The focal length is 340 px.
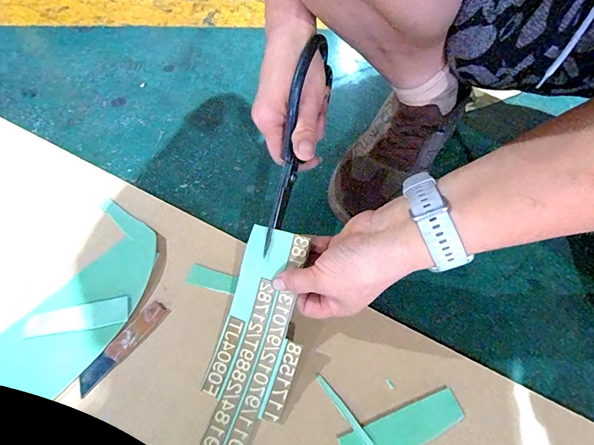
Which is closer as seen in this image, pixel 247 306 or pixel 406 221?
pixel 406 221

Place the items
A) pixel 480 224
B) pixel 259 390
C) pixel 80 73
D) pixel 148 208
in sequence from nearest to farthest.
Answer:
pixel 480 224 < pixel 259 390 < pixel 148 208 < pixel 80 73

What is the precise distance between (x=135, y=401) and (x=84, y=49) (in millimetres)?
564

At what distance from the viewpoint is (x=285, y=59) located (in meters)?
0.28

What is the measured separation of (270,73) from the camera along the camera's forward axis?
11.23 inches

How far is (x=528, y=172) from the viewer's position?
0.657 feet

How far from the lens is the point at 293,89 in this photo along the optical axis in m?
0.27

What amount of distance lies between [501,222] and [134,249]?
339 mm

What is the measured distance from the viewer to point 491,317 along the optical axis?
36.0 cm

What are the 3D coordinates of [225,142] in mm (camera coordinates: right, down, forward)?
(-97, -109, 468)

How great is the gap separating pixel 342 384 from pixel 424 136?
275 mm

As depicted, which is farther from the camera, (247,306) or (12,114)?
(12,114)

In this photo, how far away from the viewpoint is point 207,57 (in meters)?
0.57

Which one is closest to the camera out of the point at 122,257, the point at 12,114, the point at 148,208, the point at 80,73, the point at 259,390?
the point at 259,390

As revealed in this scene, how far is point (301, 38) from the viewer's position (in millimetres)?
278

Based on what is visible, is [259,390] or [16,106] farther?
[16,106]

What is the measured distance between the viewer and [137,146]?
1.503 feet

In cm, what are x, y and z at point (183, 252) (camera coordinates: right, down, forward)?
(-12.3, 3.3, 37.2)

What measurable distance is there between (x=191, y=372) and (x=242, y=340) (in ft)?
0.19

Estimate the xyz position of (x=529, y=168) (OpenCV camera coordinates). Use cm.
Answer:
(13.6, -3.2, 20.1)

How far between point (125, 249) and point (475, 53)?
383mm

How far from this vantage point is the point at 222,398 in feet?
0.96

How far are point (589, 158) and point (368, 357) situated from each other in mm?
231
